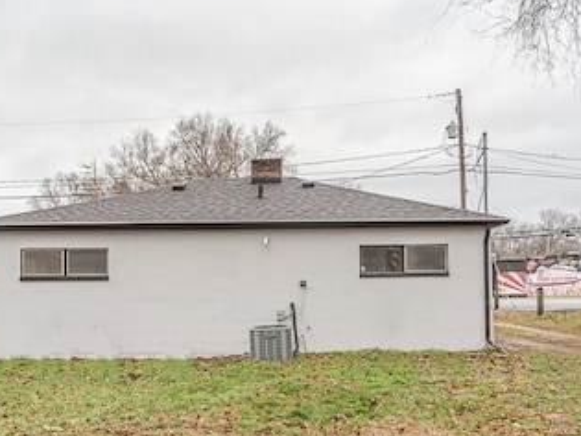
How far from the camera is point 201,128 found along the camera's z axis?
3124 cm

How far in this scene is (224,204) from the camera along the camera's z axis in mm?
11153

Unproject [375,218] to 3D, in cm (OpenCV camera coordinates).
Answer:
(165, 6, 994)

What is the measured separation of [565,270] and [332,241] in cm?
2662

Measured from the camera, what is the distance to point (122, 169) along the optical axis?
32162mm

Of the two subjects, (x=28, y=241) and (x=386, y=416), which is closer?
(x=386, y=416)

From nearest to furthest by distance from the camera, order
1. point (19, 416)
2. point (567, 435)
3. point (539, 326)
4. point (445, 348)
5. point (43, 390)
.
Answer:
1. point (567, 435)
2. point (19, 416)
3. point (43, 390)
4. point (445, 348)
5. point (539, 326)

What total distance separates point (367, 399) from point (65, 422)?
3.45 meters

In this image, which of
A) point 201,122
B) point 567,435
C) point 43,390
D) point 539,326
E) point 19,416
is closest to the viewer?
point 567,435

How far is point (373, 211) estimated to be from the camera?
10432mm

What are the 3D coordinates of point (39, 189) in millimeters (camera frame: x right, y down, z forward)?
(-13933, -1439, 29196)

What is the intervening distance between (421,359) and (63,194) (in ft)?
89.3

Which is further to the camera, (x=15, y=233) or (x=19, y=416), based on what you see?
(x=15, y=233)

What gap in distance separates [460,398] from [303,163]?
905 inches

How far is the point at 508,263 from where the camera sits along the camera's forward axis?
36.9 meters

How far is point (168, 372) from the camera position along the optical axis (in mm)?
8101

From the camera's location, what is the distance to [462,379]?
711cm

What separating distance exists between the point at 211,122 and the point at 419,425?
91.7ft

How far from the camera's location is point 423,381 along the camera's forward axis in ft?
23.0

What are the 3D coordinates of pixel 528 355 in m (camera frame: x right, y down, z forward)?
(4.35, 2.53, 9.04)

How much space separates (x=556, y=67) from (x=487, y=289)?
5.75 meters

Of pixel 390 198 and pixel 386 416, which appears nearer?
pixel 386 416

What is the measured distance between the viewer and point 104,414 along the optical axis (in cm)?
566
